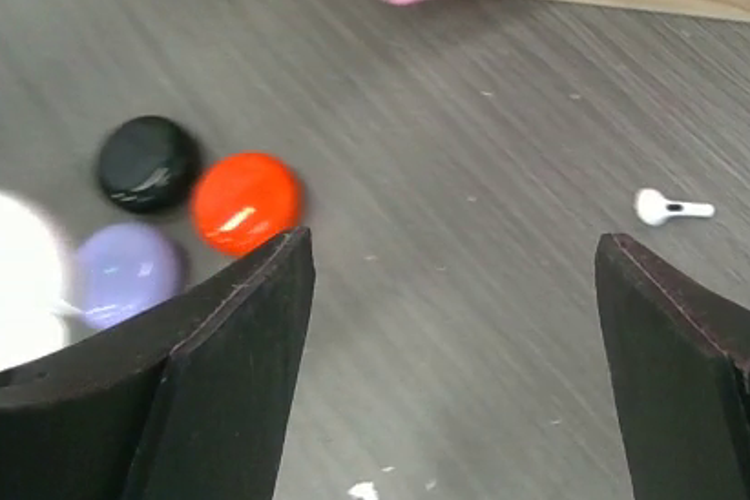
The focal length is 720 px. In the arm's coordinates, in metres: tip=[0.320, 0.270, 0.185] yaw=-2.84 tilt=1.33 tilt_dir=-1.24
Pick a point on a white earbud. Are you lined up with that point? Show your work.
White earbud: at (657, 208)
Going straight down, the gripper lands at: (495, 379)
Offset right in the picture ≈ 0.072 m
Offset up in the picture ≈ 0.068 m
Picture right, in the arm's axes = (cos(yaw), sin(yaw)) = (cos(-2.84), sin(-2.84)) = (-0.955, -0.297)
Picture up, in the arm's axes = (-sin(yaw), cos(yaw)) = (0.297, -0.955)
Move = offset right × picture right + offset up × picture up = 0.072 × (-0.955, -0.297) + 0.068 × (0.297, -0.955) = (-0.049, -0.086) m
New position = tip + move = (0.320, 0.270) + (-0.049, -0.086) = (0.271, 0.184) m
Length of the move = √((-0.049)² + (-0.086)²) = 0.099 m
Lined up (within 0.02 m)? 0.099 ≥ 0.02, so no
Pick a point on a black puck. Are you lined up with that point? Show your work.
Black puck: at (150, 161)
Going straight down, the gripper lands at: (495, 379)
Offset right in the picture ≈ -0.158 m
Offset up in the picture ≈ 0.096 m
Picture right, in the arm's axes = (cos(yaw), sin(yaw)) = (cos(-2.84), sin(-2.84)) = (-0.955, -0.297)
Picture up, in the arm's axes = (-sin(yaw), cos(yaw)) = (0.297, -0.955)
Move = offset right × picture right + offset up × picture up = -0.158 × (-0.955, -0.297) + 0.096 × (0.297, -0.955) = (0.179, -0.045) m
New position = tip + move = (0.320, 0.270) + (0.179, -0.045) = (0.499, 0.225) m
Length of the move = √(0.179² + (-0.045)²) = 0.185 m
Lined up (within 0.02 m)? 0.185 ≥ 0.02, so no
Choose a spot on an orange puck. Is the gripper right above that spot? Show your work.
Orange puck: at (247, 199)
Going straight down, the gripper lands at: (495, 379)
Offset right in the picture ≈ -0.107 m
Offset up in the picture ≈ 0.075 m
Picture right, in the arm's axes = (cos(yaw), sin(yaw)) = (cos(-2.84), sin(-2.84)) = (-0.955, -0.297)
Picture up, in the arm's axes = (-sin(yaw), cos(yaw)) = (0.297, -0.955)
Move = offset right × picture right + offset up × picture up = -0.107 × (-0.955, -0.297) + 0.075 × (0.297, -0.955) = (0.124, -0.040) m
New position = tip + move = (0.320, 0.270) + (0.124, -0.040) = (0.444, 0.230) m
Length of the move = √(0.124² + (-0.040)²) = 0.130 m
Lined up (within 0.02 m)? 0.130 ≥ 0.02, so no
